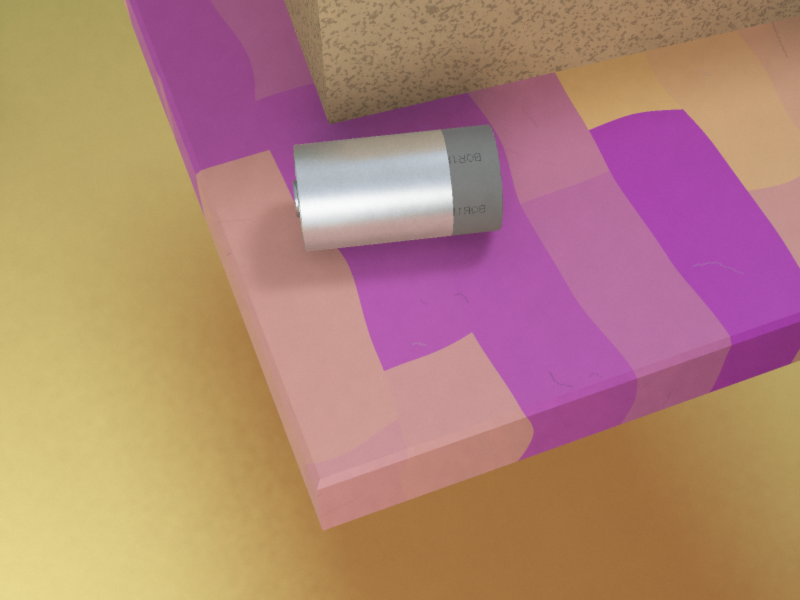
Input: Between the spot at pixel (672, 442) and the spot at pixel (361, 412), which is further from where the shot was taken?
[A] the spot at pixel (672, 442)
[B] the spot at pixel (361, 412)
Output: [A] the spot at pixel (672, 442)
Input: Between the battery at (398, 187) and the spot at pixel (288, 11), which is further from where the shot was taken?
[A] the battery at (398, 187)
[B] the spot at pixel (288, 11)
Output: [B] the spot at pixel (288, 11)
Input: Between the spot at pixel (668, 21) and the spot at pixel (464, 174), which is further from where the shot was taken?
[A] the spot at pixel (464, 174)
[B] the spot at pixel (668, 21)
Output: [B] the spot at pixel (668, 21)
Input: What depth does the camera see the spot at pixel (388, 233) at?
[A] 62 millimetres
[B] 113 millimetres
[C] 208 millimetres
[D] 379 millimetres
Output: [D] 379 millimetres
